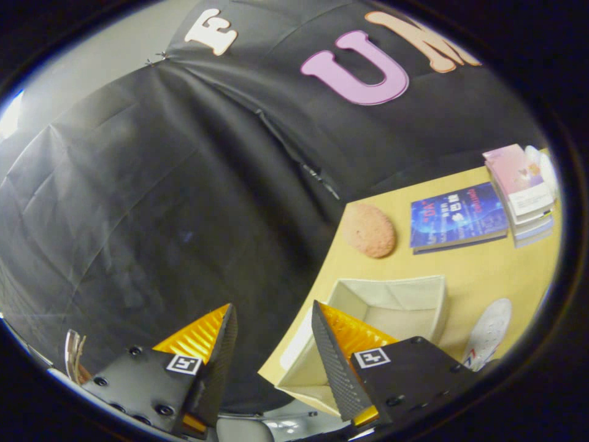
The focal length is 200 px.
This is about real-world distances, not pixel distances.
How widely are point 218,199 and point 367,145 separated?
59.7 centimetres

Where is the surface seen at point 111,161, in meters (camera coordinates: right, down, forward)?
(-0.606, -0.244, 0.435)

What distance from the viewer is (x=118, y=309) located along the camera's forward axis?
14.49 inches

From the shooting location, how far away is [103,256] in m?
0.381

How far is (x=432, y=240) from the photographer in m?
0.385

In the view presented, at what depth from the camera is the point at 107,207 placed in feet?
1.365

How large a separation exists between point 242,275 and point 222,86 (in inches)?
36.39

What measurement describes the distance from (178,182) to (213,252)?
29.0 cm

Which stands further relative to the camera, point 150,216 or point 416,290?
point 150,216

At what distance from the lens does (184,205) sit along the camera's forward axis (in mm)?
570

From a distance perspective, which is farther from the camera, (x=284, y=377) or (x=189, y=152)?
(x=189, y=152)

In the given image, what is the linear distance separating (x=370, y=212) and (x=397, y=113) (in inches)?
16.65

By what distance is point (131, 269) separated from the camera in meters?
0.428

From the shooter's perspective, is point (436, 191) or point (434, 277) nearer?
point (434, 277)

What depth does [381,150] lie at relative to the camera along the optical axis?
0.678 meters

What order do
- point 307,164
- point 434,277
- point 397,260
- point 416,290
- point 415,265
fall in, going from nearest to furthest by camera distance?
point 434,277 → point 416,290 → point 415,265 → point 397,260 → point 307,164

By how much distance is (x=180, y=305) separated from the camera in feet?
1.605

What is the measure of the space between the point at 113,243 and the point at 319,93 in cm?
90.0

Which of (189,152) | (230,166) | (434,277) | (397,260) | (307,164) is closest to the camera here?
(434,277)

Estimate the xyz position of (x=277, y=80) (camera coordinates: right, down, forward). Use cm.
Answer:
(-4.7, -63.4, 59.7)

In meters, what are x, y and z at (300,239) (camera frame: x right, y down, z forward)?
(0.028, 0.089, 0.839)

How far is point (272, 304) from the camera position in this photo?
26.69 inches

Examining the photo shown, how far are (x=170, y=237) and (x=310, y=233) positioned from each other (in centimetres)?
55.3
